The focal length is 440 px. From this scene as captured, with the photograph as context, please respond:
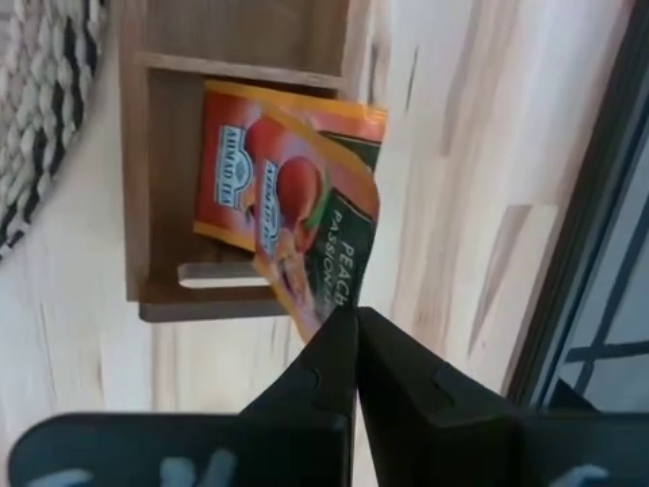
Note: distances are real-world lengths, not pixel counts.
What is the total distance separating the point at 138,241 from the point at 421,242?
15.8 centimetres

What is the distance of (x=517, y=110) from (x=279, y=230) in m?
0.173

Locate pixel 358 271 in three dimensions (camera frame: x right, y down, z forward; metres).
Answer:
(0.008, 0.007, 0.106)

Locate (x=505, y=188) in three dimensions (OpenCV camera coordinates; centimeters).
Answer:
(10.5, -3.2, 25.9)

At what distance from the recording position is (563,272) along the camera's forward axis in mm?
292

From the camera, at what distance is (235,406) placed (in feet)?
0.824

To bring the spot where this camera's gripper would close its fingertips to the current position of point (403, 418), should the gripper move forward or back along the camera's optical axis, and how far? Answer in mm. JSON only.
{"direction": "back", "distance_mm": 43}

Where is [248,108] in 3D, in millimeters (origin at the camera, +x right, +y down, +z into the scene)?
(-26, -45, 146)

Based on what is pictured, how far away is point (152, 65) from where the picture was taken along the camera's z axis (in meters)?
0.131

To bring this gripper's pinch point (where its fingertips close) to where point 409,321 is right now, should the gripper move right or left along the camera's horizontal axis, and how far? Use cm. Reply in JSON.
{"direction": "right", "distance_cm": 4.5}

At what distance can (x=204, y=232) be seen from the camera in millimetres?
167

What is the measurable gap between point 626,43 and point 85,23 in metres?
0.271

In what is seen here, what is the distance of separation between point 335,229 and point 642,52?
234 mm

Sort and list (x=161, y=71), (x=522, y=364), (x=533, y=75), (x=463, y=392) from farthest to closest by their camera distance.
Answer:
(x=522, y=364) > (x=533, y=75) > (x=161, y=71) > (x=463, y=392)

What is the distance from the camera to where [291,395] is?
63 mm

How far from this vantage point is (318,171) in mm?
118

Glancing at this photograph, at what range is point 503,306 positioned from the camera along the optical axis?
0.968ft

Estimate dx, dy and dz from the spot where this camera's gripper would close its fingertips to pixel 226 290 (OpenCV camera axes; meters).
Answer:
(-0.043, -0.003, 0.047)

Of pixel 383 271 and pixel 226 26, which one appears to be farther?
pixel 383 271

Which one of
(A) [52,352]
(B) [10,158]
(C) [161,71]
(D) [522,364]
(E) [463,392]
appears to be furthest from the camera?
(D) [522,364]

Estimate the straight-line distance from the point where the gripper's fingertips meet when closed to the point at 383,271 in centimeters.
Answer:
14.4

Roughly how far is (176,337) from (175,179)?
9.8cm

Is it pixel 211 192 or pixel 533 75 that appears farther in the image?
pixel 533 75

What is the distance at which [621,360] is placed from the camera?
6.272ft

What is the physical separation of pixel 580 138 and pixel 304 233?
0.718 feet

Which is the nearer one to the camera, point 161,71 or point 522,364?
point 161,71

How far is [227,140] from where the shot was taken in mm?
152
